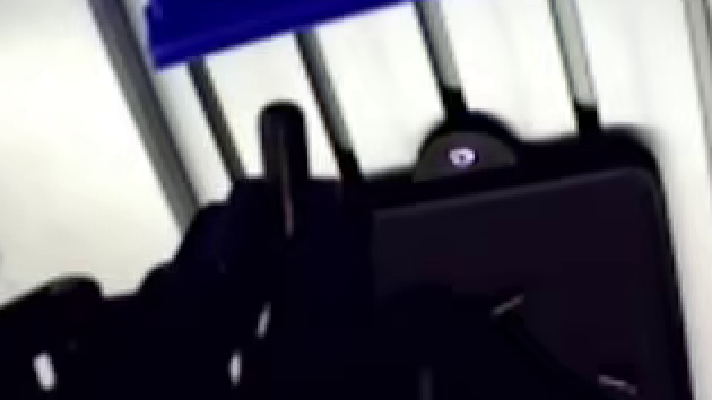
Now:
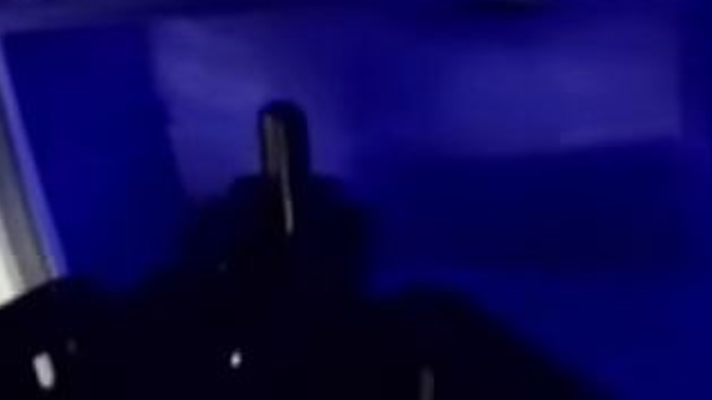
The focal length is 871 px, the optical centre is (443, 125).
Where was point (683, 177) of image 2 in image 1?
out of view
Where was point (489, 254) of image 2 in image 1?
out of view
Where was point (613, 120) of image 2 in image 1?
out of view
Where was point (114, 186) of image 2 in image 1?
out of view
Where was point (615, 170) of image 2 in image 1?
out of view
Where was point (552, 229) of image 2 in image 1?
out of view
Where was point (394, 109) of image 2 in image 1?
out of view
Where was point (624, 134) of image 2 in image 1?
out of view
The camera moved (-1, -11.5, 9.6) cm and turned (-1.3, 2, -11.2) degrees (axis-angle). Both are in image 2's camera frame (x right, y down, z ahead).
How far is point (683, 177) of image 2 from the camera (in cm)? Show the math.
Same point in image 1: out of view, so can't triangulate
Depth ≈ 19.5 cm
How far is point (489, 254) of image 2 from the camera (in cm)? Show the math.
Same point in image 1: out of view, so can't triangulate
Depth ≈ 21.0 cm
